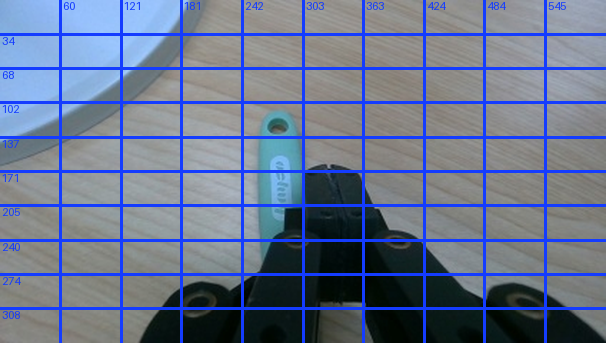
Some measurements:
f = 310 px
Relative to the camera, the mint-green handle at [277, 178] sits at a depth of 3.7 inches.
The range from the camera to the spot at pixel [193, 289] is 2.3 inches.
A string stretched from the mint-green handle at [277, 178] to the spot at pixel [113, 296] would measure 2.7 inches.
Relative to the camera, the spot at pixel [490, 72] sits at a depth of 5.7 inches.
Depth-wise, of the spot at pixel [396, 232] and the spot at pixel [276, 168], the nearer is the spot at pixel [396, 232].
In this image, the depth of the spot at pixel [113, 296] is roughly 4.1 inches.
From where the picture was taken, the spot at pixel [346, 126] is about 5.2 inches away.
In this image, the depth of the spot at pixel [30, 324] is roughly 3.9 inches.
